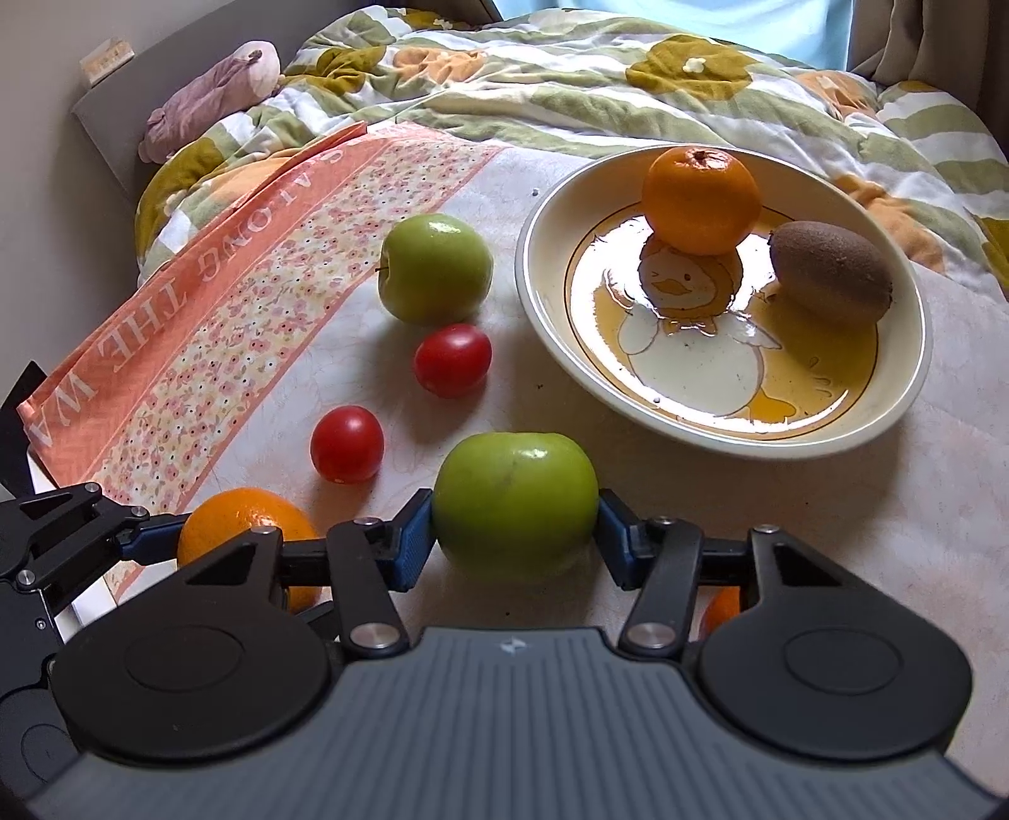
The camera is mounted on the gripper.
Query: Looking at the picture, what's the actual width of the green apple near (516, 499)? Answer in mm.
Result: 44
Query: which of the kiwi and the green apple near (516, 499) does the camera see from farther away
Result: kiwi
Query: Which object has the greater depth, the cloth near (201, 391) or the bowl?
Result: cloth
